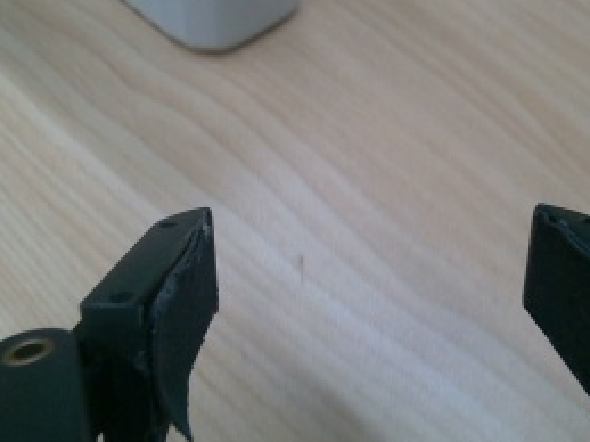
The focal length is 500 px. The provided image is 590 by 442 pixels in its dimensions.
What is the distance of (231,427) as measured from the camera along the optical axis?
141 millimetres

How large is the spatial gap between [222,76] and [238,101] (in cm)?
1.4

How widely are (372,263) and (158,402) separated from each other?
111mm

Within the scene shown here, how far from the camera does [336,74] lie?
0.695 feet

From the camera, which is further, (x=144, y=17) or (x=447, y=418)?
(x=144, y=17)

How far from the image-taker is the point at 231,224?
0.171m

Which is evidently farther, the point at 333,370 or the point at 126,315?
the point at 333,370

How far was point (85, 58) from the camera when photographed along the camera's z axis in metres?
0.196

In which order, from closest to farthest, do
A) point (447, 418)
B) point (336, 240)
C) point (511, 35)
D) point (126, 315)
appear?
point (126, 315) → point (447, 418) → point (336, 240) → point (511, 35)

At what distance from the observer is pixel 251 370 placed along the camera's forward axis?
0.149m

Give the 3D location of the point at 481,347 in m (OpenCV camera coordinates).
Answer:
(0.062, 0.042, 0.162)

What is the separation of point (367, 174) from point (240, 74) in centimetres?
6.8

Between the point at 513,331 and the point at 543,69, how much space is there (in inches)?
5.56

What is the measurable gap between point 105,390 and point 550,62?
0.251 metres

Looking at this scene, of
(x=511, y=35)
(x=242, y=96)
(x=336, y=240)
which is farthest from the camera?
(x=511, y=35)

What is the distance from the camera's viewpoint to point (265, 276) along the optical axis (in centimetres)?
16.4

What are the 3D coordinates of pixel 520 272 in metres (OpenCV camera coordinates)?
(0.084, 0.019, 0.178)

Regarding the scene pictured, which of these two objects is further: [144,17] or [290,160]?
[144,17]

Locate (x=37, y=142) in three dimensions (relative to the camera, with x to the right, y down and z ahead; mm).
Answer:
(-88, -27, 175)

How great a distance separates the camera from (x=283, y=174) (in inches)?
7.22

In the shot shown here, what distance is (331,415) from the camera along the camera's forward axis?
5.75 inches

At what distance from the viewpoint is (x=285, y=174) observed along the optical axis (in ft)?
0.602

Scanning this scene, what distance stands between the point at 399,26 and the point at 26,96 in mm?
164
